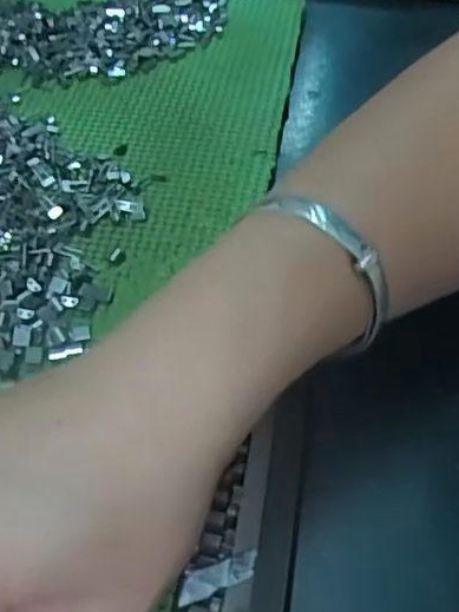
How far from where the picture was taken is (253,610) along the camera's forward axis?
19.5 centimetres

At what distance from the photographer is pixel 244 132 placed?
1.100 ft

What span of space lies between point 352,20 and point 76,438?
0.343m

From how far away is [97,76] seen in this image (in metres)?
0.367

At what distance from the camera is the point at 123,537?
0.503 feet

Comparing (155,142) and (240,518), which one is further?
(155,142)

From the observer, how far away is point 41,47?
37.5 centimetres

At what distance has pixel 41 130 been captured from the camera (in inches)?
13.27

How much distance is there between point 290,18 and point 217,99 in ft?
0.285

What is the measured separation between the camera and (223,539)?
20.5cm

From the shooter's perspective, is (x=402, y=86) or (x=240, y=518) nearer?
(x=240, y=518)

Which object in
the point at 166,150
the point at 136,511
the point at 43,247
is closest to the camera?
the point at 136,511

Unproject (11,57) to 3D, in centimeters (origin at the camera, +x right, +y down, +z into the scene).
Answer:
(-11.9, -13.6, 37.9)

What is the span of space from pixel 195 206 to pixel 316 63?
135mm

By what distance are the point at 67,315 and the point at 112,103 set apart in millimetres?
139

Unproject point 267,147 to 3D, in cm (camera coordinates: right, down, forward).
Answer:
(1.8, -7.5, 32.9)

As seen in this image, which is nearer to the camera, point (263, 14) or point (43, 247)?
point (43, 247)

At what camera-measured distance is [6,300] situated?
10.58 inches

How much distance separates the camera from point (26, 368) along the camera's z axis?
0.832ft

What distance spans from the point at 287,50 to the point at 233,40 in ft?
0.099

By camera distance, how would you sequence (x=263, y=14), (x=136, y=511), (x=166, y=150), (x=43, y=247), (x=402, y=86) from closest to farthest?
1. (x=136, y=511)
2. (x=402, y=86)
3. (x=43, y=247)
4. (x=166, y=150)
5. (x=263, y=14)

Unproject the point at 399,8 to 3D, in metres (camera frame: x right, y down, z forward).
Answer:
(0.100, -0.176, 0.415)

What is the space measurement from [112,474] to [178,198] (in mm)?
179
